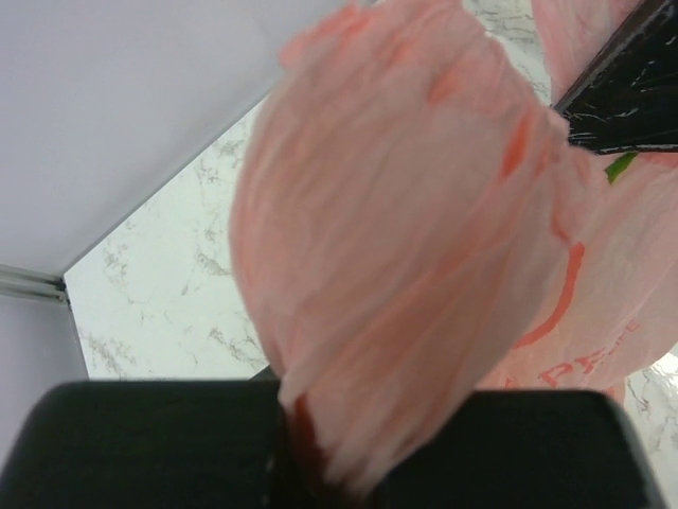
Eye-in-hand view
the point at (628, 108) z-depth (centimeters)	13.1
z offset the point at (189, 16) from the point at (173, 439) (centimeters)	40.5
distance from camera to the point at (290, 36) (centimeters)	51.5
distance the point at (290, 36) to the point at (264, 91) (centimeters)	7.6
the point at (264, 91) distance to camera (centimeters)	54.5
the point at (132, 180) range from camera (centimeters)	56.4
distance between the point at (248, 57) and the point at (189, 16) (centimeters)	8.6
